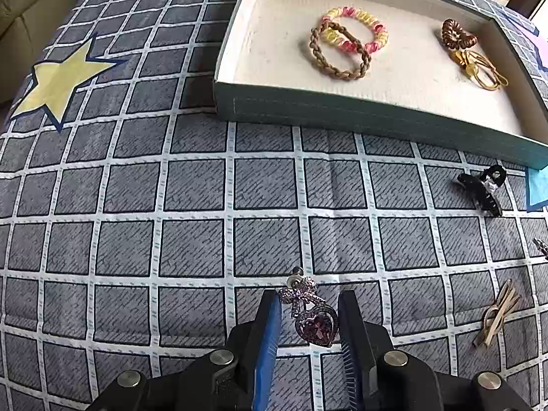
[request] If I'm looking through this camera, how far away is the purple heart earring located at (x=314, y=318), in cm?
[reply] Roughly 12.6cm.
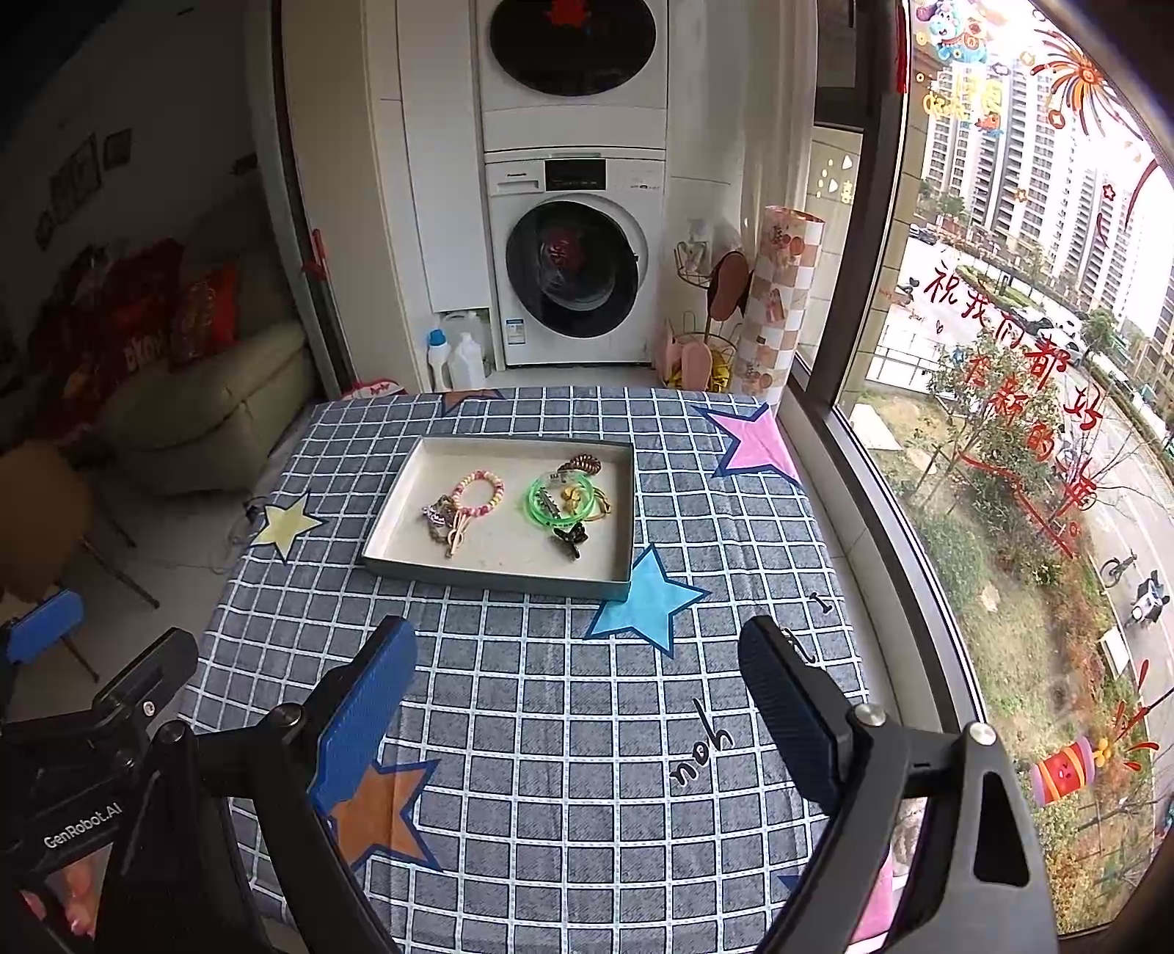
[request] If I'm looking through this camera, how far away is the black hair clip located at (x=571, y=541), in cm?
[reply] Roughly 48.5cm.
